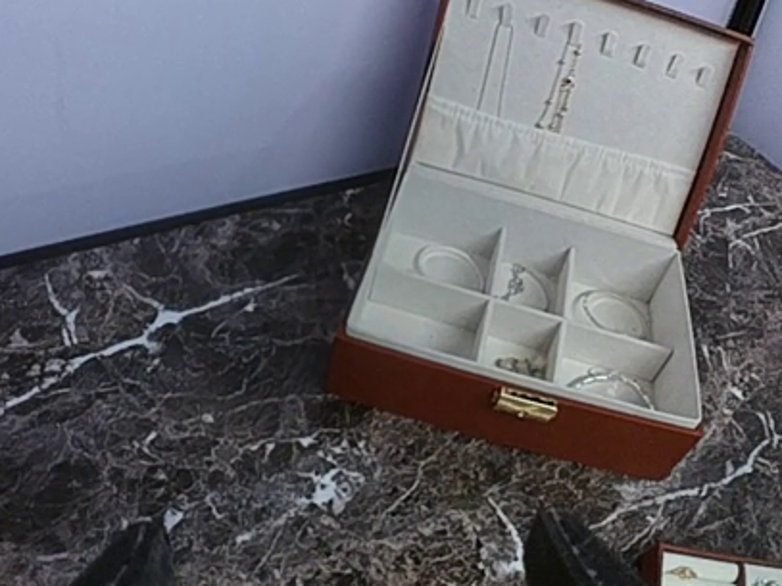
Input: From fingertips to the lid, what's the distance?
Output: 429 millimetres
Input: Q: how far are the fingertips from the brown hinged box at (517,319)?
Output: 361 millimetres
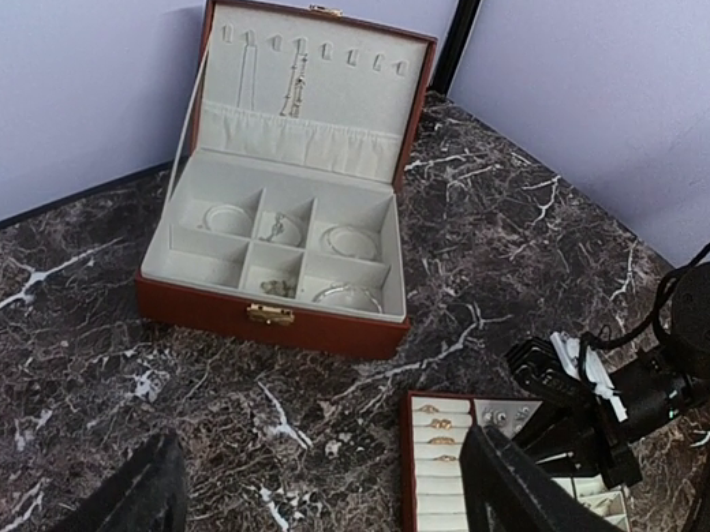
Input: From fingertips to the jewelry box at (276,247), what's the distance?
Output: 353 millimetres
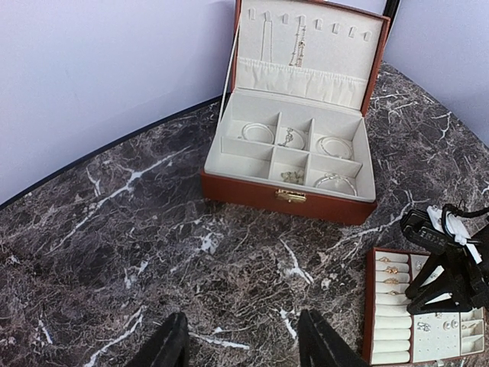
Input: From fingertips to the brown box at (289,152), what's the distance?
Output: 312 millimetres
